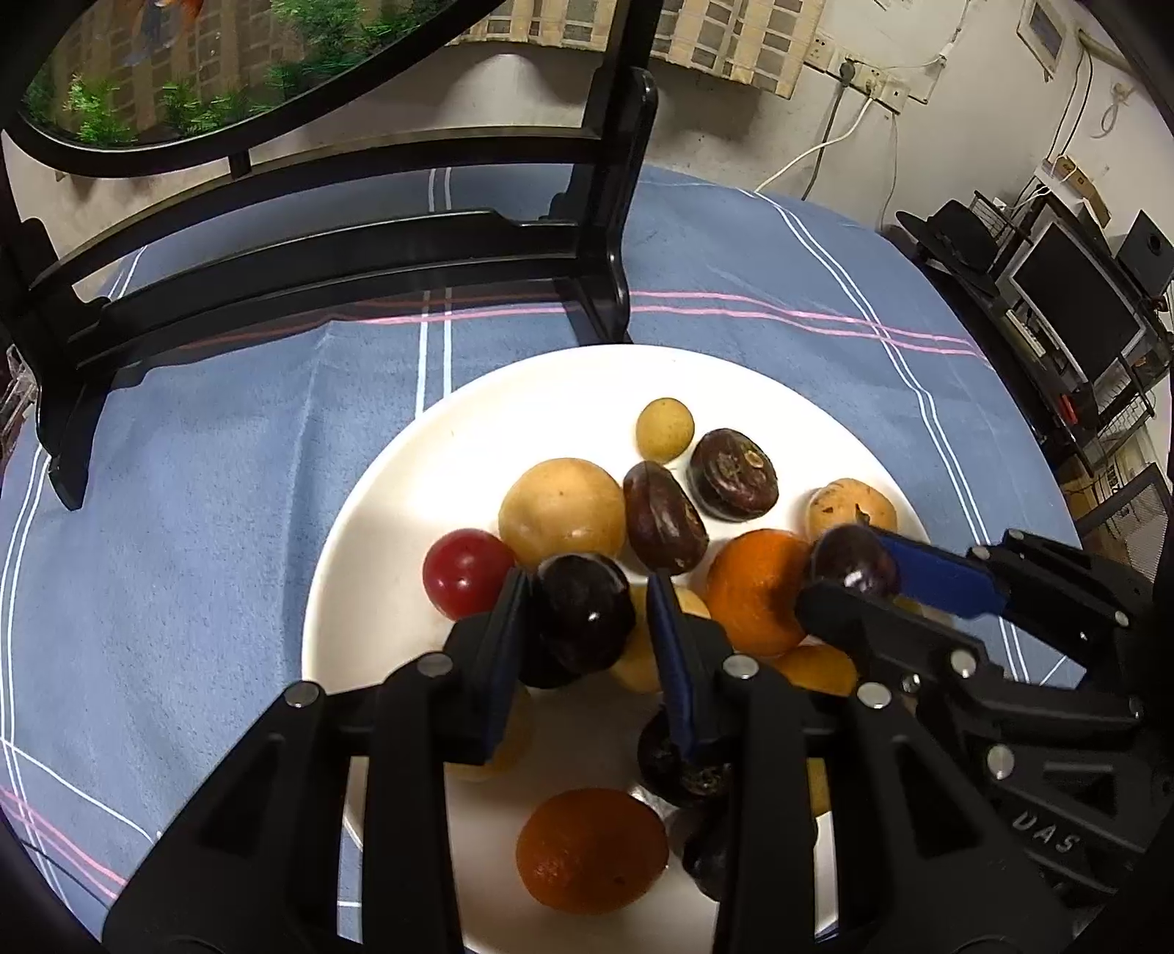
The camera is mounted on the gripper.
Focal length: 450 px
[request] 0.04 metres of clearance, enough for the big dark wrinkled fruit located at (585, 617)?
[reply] yep
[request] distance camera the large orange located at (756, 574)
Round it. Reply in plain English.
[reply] Roughly 0.14 metres.
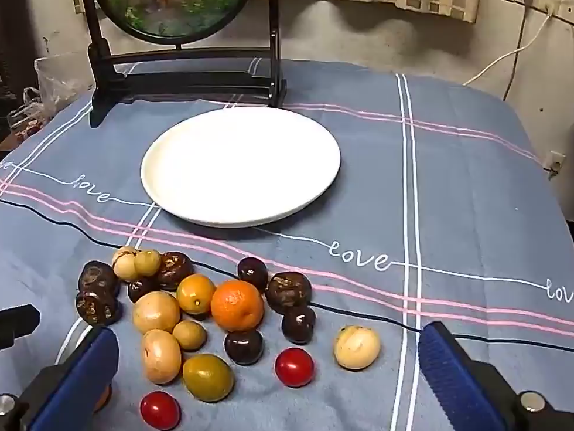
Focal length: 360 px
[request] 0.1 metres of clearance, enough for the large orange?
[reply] yep
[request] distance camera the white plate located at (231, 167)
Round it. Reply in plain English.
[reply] Roughly 0.48 metres.
